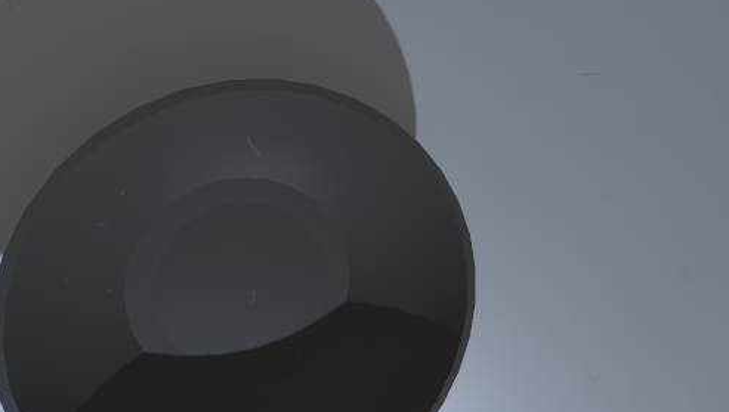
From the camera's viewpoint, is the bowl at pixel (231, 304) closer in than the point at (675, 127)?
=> Yes.
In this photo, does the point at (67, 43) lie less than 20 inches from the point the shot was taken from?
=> Yes.
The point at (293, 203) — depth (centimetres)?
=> 22.9 centimetres.
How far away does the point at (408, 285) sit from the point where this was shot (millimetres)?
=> 233 millimetres.
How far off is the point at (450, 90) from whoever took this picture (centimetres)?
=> 24.7 centimetres.
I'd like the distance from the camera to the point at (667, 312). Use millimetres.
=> 309 millimetres.
